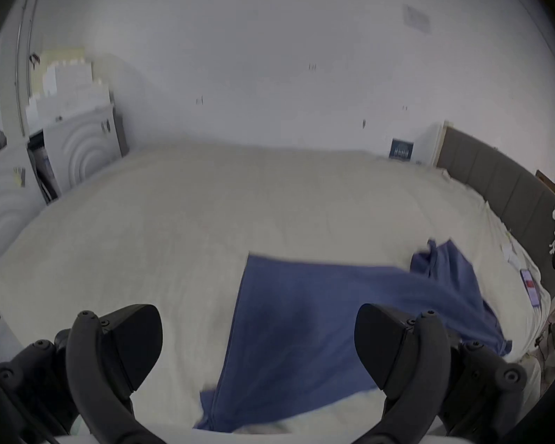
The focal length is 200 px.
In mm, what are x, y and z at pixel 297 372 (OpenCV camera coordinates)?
(34, 217, 233)

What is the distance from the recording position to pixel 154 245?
0.39m

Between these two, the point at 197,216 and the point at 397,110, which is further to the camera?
the point at 397,110

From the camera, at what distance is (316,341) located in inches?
10.73

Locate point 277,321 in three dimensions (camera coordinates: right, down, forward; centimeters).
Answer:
(0.3, 16.2, 29.6)

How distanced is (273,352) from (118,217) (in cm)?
53.8

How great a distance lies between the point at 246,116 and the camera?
1.03 meters

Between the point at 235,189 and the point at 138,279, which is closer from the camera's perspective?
the point at 138,279

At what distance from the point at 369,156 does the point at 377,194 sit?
498 millimetres

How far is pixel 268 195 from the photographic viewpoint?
59.2 centimetres

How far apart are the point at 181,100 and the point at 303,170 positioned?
873 mm

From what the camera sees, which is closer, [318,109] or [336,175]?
[336,175]

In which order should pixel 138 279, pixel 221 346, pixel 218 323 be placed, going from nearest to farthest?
pixel 221 346 < pixel 218 323 < pixel 138 279

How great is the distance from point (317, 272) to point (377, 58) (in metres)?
1.20

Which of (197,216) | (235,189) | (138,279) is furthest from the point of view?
(235,189)

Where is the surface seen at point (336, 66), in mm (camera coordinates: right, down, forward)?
(349, -840, 838)

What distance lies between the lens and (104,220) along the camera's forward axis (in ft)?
1.43

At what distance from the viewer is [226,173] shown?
0.71 metres

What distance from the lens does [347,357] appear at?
0.825 feet

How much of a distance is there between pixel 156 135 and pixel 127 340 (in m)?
1.41

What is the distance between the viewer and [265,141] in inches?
43.83

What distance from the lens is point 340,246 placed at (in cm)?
44.3

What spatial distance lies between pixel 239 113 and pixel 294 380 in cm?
118.7
